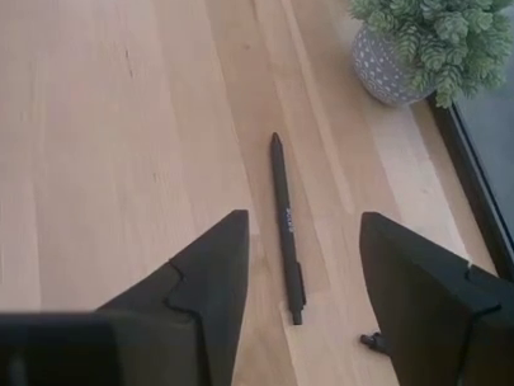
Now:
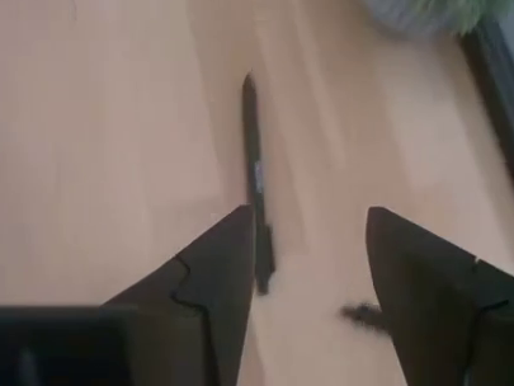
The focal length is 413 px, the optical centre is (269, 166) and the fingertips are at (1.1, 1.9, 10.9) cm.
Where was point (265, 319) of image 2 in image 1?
[299, 347]
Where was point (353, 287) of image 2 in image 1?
[366, 319]
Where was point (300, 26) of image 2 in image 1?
[311, 94]
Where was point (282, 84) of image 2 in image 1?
[300, 142]
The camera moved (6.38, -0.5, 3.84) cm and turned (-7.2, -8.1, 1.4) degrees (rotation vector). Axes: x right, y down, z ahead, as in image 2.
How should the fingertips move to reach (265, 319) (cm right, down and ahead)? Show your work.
Same point in image 1: (299, 347)
Lens distortion: small
With the camera's turn undone = (299, 347) rotated by (7.2, 8.1, -1.4) degrees = (360, 290)
Parallax in x = 360 - 265 = 95 px
Pixels from centre = 360 - 269 = 91 px
Depth = (focal length * move right - pixels from centre * move ahead) / parallax = (413 * 6.38 - 91 * 3.84) / 95 = (2634.94 - 349.44) / 95 = 2285.5 / 95 = 24.1 cm
Right of the camera = (x - centre x) * depth / focal length = (265 - 269) * 24.1 / 413 = -0.2 cm
Down from the camera = (y - centre y) * depth / focal length = (319 - 166) * 24.1 / 413 = 8.9 cm
From the fingertips = (right, down, depth) - fingertips = (-0.2, 8.9, 24.1) - (1.1, 1.9, 10.9) = (-1.3, 7.0, 13.2) cm
Between the fingers? no
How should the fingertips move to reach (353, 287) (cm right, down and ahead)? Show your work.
Same point in image 1: (366, 319)
Lens distortion: small
With the camera's turn undone = (366, 319) rotated by (7.2, 8.1, -1.4) degrees = (428, 265)
Parallax in x = 428 - 353 = 75 px
Pixels from centre = 428 - 269 = 159 px
Depth = (focal length * move right - pixels from centre * move ahead) / parallax = (413 * 6.38 - 159 * 3.84) / 75 = (2634.94 - 610.56) / 75 = 2024.38 / 75 = 27.0 cm
Right of the camera = (x - centre x) * depth / focal length = (353 - 269) * 27.0 / 413 = 5.5 cm
Down from the camera = (y - centre y) * depth / focal length = (287 - 166) * 27.0 / 413 = 7.9 cm
From the fingertips = (right, down, depth) - fingertips = (5.5, 7.9, 27.0) - (1.1, 1.9, 10.9) = (4.4, 6.0, 16.1) cm
Between the fingers? no
